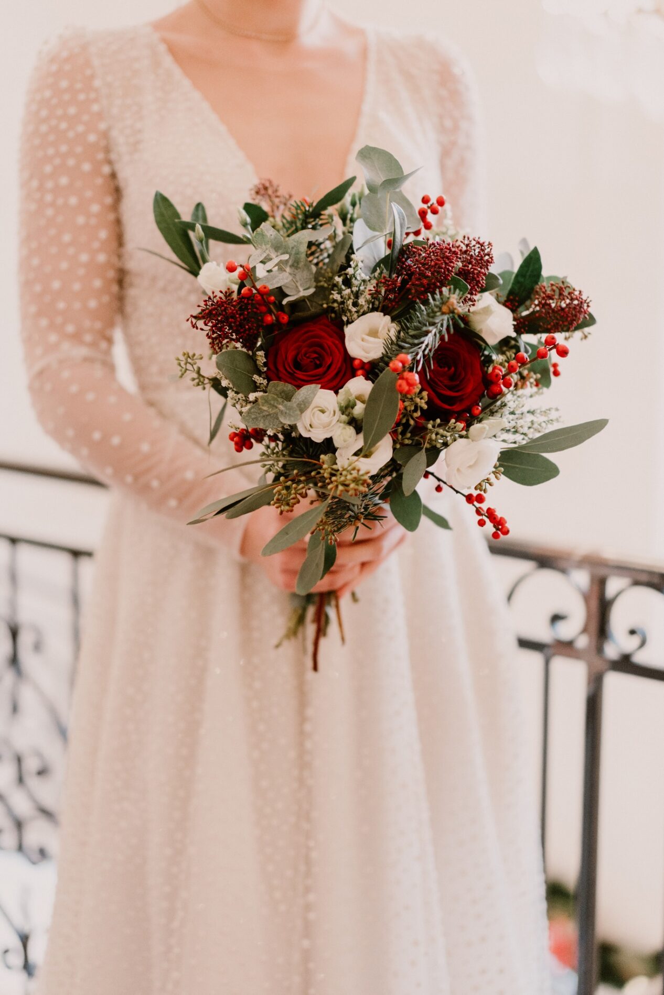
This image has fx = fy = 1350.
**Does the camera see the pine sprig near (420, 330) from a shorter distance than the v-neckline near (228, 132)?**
Yes

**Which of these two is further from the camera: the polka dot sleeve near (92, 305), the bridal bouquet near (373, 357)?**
It would be the polka dot sleeve.

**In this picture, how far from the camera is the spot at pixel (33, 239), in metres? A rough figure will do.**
Its depth is about 1.24 metres.

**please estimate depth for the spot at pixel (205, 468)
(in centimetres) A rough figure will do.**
Around 124 centimetres.

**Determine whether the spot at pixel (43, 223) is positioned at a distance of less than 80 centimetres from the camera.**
No

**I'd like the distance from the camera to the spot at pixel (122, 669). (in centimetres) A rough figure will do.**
It's 131 centimetres away.

